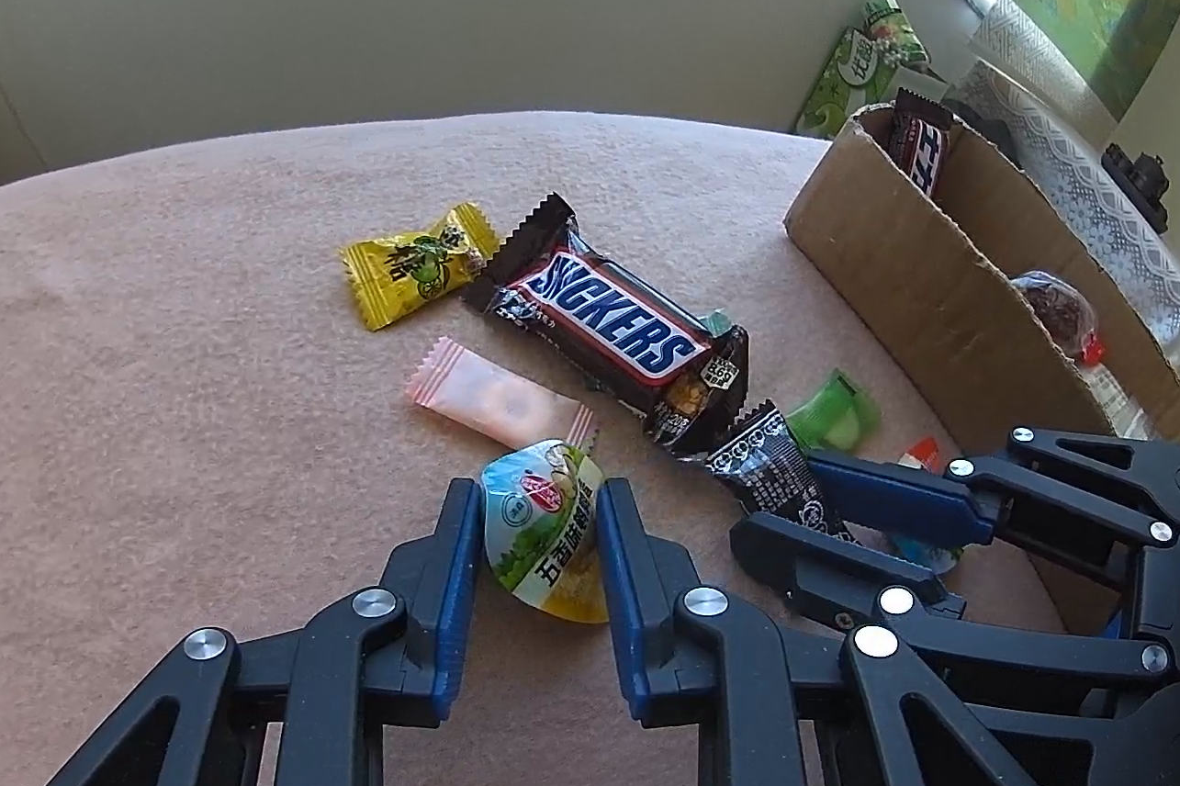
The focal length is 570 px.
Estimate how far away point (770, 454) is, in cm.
13.7
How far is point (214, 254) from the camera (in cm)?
15.5
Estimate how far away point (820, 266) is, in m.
0.21
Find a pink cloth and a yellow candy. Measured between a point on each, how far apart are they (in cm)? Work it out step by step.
Pink cloth: pixel (114, 413), depth: about 11.7 cm
Yellow candy: pixel (399, 273), depth: about 15.8 cm
Offset in the image plane: about 8.1 cm
Depth offset = 15.8 - 11.7 = 4.1 cm
Total distance = sqrt(offset in the image plane^2 + depth offset^2) = sqrt(8.1^2 + 4.1^2) = 9.1 cm
